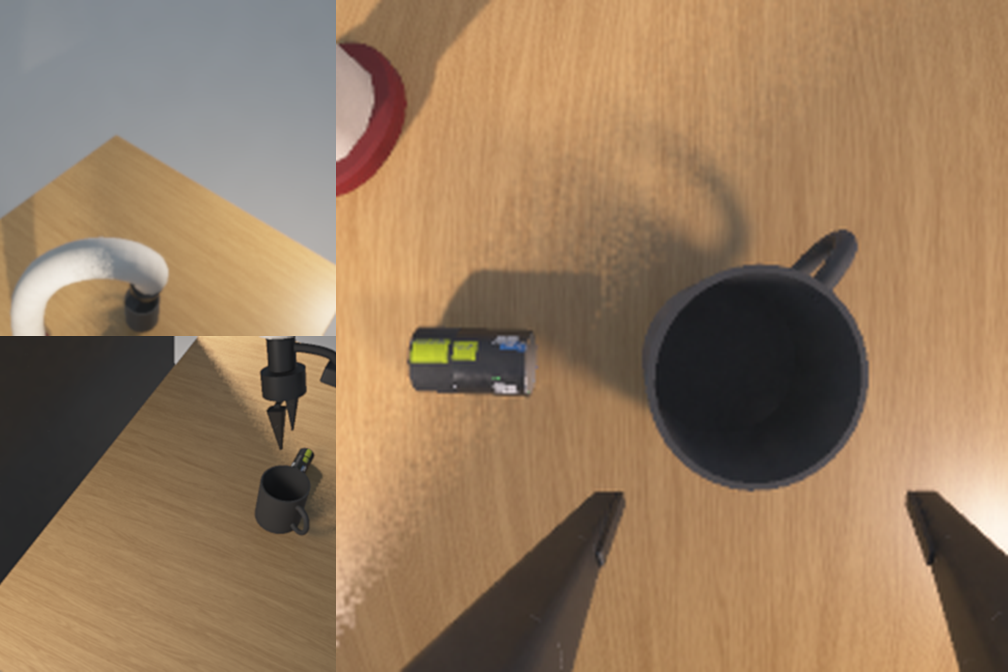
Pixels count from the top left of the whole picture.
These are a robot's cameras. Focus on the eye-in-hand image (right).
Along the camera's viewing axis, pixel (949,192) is 29.5 cm out.
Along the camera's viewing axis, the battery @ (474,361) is 24.7 cm out.
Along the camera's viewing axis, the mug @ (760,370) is 28.7 cm out.
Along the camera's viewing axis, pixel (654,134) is 28.1 cm out.
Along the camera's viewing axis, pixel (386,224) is 27.3 cm out.
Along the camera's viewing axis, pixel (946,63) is 29.1 cm out.
